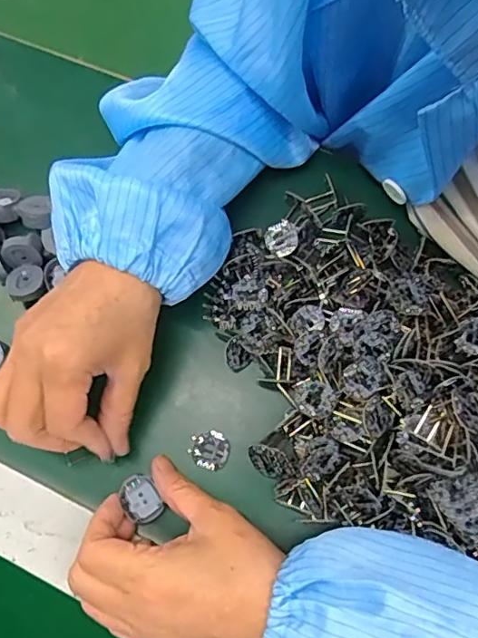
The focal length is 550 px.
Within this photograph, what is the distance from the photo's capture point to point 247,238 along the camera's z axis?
0.382 m

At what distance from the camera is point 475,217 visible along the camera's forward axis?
31.3 cm

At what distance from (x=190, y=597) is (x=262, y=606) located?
0.037 m

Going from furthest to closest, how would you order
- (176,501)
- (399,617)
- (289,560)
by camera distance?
1. (176,501)
2. (289,560)
3. (399,617)

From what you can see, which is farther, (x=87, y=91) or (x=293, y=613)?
(x=87, y=91)

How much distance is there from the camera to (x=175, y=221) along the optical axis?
1.039ft

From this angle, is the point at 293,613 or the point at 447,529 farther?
the point at 447,529

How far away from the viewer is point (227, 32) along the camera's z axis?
34.1 cm

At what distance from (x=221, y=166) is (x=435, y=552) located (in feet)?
0.842

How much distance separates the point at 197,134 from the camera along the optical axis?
34.9cm

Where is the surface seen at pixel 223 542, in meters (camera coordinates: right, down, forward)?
(-0.008, 0.120, 0.296)

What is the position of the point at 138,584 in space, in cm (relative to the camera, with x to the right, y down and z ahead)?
(-5.1, 13.5, 28.0)

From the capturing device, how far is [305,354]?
33.7 centimetres

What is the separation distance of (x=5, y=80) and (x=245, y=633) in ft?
1.411

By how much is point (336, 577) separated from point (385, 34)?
28.7 cm

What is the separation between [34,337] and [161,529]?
0.478ft

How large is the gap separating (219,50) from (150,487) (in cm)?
27.6

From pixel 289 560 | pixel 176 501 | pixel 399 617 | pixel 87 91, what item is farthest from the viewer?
pixel 87 91

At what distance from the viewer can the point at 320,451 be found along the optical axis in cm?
32.4

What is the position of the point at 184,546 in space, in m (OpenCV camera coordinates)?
(-0.029, 0.122, 0.295)

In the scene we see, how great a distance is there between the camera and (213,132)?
0.352m

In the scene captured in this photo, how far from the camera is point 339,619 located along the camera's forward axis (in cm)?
25.3
